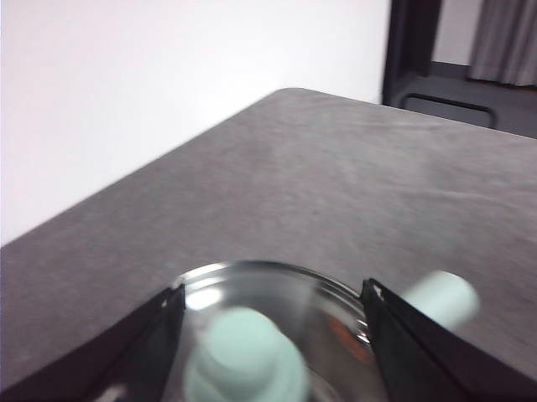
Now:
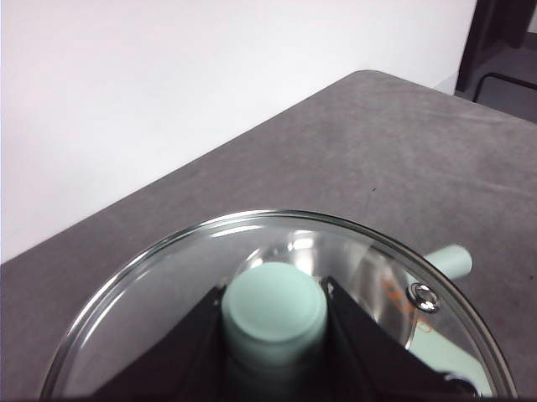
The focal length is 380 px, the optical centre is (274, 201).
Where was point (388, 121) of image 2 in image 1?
[320, 135]
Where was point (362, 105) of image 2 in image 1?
[288, 123]
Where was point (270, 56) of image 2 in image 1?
[171, 68]
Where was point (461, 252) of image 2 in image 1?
[453, 281]
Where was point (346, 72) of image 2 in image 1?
[267, 90]
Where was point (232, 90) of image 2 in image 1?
[123, 109]
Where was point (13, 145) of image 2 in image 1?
out of view
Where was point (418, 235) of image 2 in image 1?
[378, 264]
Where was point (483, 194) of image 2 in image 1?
[442, 204]
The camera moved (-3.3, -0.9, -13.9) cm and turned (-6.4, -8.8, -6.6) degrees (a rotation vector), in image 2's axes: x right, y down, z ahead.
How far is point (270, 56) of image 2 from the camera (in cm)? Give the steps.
Match in image 1: (171, 68)
Lens distortion: small
With the camera's turn undone = (171, 68) rotated by (6.4, 8.8, 6.6) degrees = (247, 15)
Parallax in y = 15 - 56 = -41 px
Pixels from centre = 15 - 201 = -186 px
Depth = (focal length × move down - pixels from centre × move ahead) / parallax = (380 × (-0.9) - (-186) × (-13.9)) / (-41) = (-342 - 2585.4) / (-41) = -2927.4 / (-41) = 71.4 cm
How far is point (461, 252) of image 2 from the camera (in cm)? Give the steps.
Match in image 1: (453, 281)
Lens distortion: small
With the camera's turn undone = (453, 281) rotated by (6.4, 8.8, 6.6) degrees = (516, 267)
Parallax in x = 516 - 461 = 55 px
Pixels from centre = 516 - 274 = 242 px
Depth = (focal length × move right - pixels from centre × move ahead) / parallax = (380 × (-3.3) - 242 × (-13.9)) / 55 = (-1254 - (-3363.8)) / 55 = 2109.8 / 55 = 38.4 cm
